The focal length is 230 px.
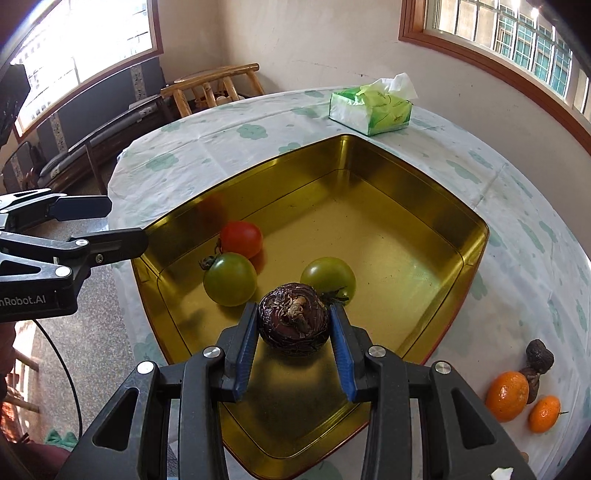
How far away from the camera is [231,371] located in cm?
7.0

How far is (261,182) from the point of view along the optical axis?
0.622 ft

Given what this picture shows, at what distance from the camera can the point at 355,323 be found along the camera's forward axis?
0.15 metres

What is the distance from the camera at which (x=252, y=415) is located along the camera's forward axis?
11.2 cm

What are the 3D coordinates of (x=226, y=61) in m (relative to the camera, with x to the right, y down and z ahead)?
(-0.765, -2.131, 1.810)

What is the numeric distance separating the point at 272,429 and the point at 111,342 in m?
0.99

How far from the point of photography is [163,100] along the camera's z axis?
1290mm

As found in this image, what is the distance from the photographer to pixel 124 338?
697mm

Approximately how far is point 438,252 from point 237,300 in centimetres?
17.9

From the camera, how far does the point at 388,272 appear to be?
17.3 centimetres

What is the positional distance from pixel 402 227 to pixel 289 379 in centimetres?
16.5

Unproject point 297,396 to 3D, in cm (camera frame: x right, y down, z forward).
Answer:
(0.2, 9.1, 12.1)

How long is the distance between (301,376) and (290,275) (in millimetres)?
75

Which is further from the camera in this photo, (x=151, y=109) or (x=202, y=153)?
(x=151, y=109)

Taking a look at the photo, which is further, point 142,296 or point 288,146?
point 288,146

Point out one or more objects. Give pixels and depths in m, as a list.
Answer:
- gold tin tray (369, 229): 0.198 m
- red tomato (242, 238): 0.162 m

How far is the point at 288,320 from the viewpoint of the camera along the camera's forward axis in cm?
10.3
